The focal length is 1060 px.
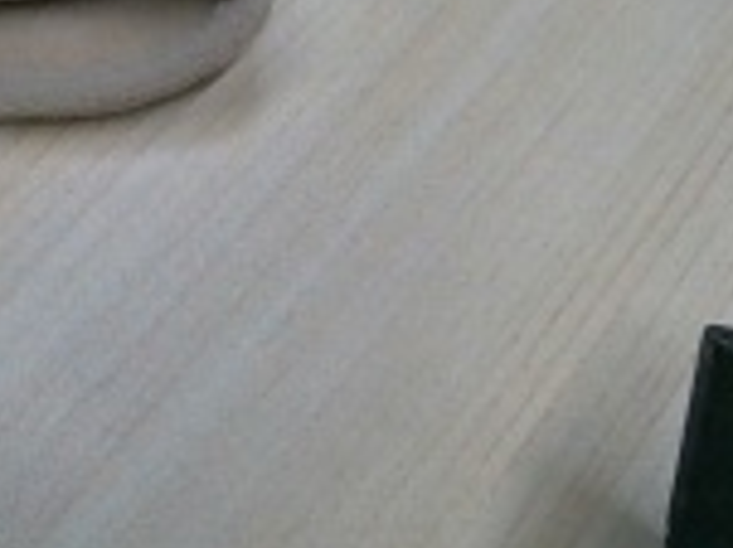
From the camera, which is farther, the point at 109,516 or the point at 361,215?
the point at 361,215

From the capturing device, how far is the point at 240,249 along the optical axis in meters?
0.120

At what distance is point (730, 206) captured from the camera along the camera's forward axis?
0.438ft

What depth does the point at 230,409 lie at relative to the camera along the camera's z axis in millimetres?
110

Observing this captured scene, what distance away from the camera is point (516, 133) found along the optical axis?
134 mm

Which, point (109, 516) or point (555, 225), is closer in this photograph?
point (109, 516)

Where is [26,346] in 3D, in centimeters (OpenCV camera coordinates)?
(-3.7, 0.8, 11.0)

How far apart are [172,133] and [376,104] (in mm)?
26

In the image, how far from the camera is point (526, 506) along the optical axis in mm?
110

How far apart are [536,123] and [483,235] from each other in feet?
0.060

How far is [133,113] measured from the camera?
0.127m

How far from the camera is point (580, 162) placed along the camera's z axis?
0.134 meters

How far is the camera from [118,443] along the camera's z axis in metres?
0.106

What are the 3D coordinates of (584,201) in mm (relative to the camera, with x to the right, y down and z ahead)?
(25, -8, 131)

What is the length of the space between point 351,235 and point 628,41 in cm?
4.8

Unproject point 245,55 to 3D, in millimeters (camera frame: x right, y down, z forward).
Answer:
(-16, -28, 134)

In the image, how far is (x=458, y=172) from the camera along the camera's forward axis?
130mm

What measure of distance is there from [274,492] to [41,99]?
0.054m

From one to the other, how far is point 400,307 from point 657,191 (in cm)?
3.6

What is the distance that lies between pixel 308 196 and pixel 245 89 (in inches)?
0.68
